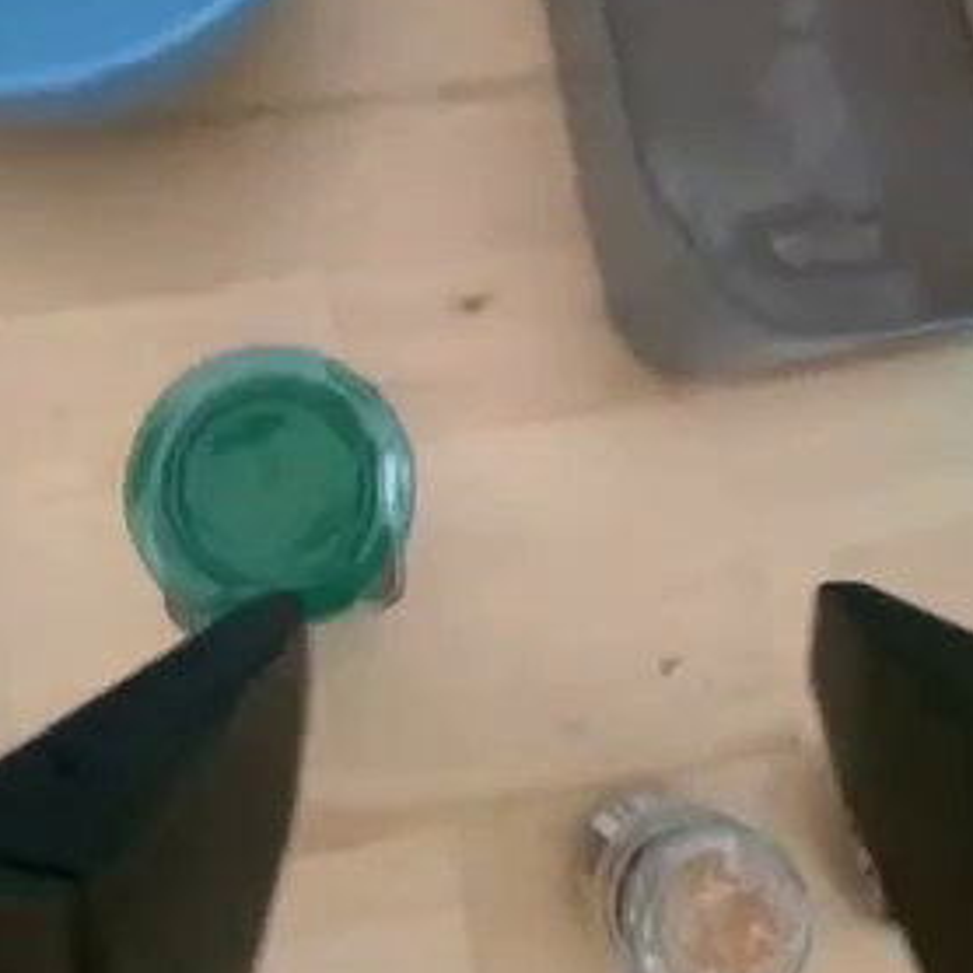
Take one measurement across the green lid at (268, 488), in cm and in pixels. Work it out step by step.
Actual size ~ 4.2 cm
Edges: (127, 488), (411, 488)
Apparent size = 411 - 127 = 284 px
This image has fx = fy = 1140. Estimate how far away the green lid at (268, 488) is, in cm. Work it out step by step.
Depth = focal length * actual size / apparent size = 1140 * 4.2 / 284 = 16.9 cm
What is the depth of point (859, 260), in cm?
30.6
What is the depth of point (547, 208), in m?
0.297
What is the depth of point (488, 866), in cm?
27.0
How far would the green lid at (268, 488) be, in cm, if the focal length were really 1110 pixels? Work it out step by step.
Depth = focal length * actual size / apparent size = 1110 * 4.2 / 284 = 16.4 cm
